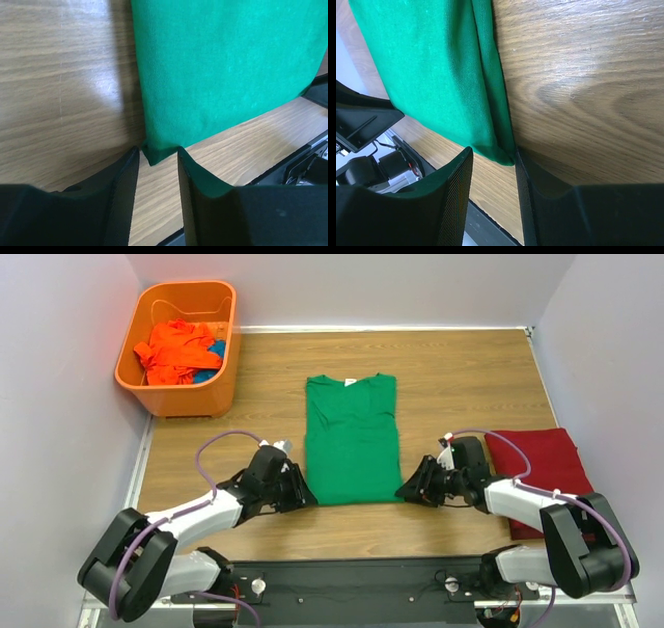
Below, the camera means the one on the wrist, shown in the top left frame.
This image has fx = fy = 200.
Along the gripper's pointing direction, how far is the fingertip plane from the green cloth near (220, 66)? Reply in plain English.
4.3 cm more.

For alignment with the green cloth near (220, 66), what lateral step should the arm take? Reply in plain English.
About 4.6 cm right, I think.

